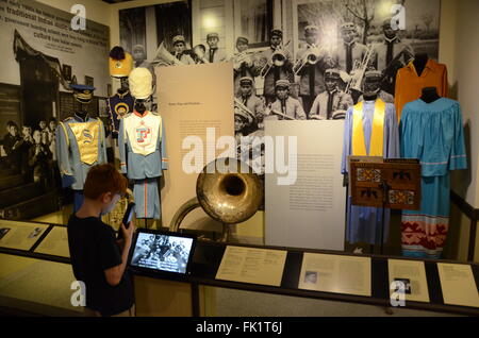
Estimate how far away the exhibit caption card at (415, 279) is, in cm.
179.6
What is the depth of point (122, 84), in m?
5.141
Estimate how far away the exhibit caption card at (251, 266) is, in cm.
198.7
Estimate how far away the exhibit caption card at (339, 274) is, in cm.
187.3
